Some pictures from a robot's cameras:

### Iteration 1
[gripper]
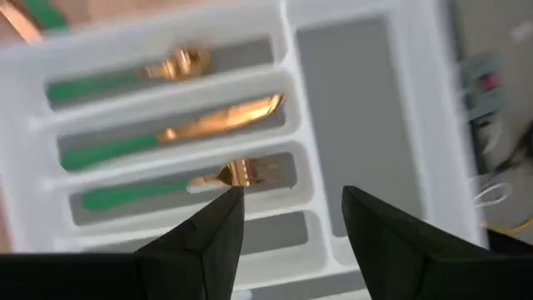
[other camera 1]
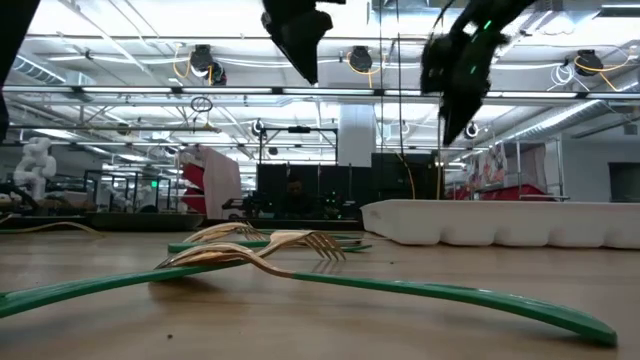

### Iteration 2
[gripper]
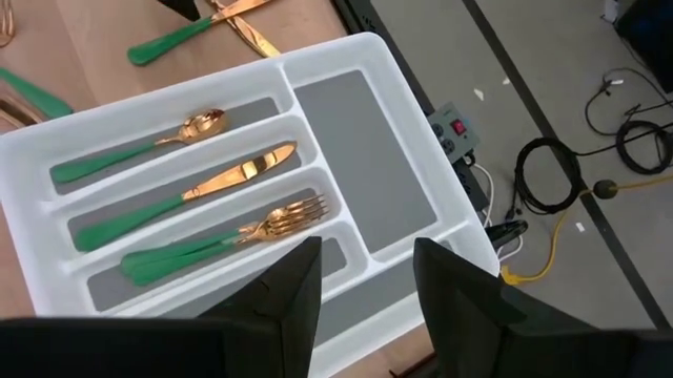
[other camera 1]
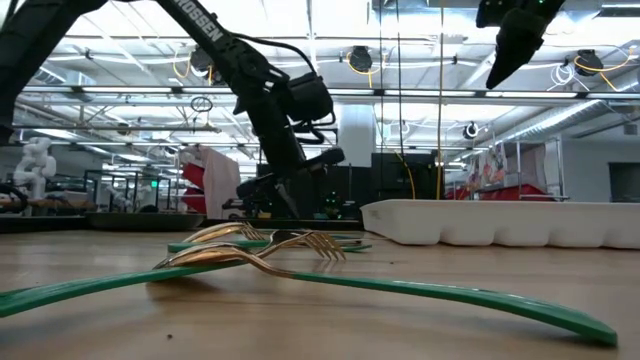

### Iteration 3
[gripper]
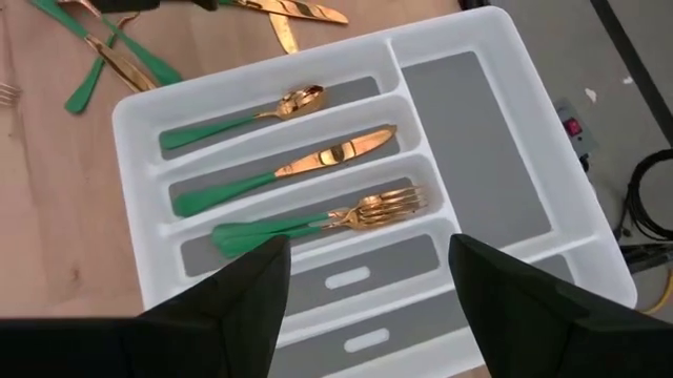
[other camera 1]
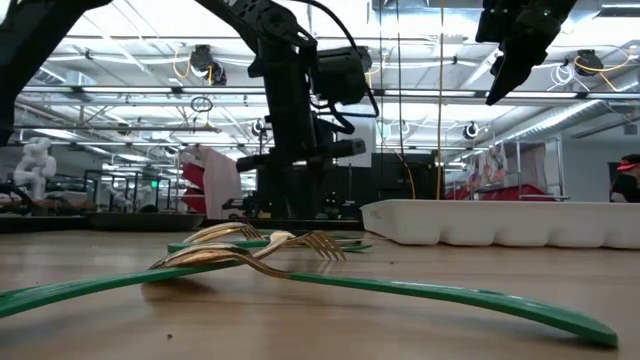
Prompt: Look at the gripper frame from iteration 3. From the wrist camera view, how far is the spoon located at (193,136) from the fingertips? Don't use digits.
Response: two hundred ninety millimetres

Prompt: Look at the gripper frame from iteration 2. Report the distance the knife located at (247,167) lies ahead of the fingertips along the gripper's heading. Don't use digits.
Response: two hundred fifty-three millimetres

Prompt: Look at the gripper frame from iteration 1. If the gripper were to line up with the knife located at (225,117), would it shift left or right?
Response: left

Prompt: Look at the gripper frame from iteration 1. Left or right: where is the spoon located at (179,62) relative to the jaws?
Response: left

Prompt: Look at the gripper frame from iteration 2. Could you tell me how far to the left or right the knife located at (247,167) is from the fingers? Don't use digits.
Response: one hundred seven millimetres to the left

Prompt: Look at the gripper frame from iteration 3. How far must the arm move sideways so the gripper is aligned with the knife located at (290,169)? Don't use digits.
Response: fifty-eight millimetres to the left

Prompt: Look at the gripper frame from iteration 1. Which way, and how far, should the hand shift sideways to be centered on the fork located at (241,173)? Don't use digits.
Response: thirty-six millimetres to the left

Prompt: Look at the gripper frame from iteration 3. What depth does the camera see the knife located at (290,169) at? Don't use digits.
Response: three hundred thirty-seven millimetres

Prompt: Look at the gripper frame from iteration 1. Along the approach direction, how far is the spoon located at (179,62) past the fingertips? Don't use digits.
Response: one hundred sixty-seven millimetres

